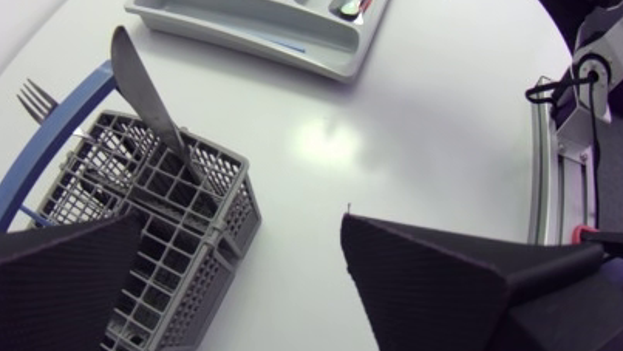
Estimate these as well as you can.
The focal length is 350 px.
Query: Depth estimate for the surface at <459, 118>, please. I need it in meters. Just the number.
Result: 0.404
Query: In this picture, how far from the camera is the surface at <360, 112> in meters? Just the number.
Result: 0.406
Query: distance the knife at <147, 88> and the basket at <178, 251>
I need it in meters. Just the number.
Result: 0.106
